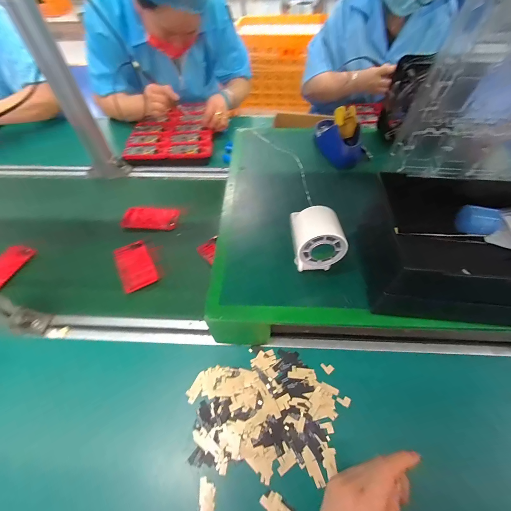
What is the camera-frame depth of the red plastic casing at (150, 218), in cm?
61.4
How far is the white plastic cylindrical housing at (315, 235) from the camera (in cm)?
34.9
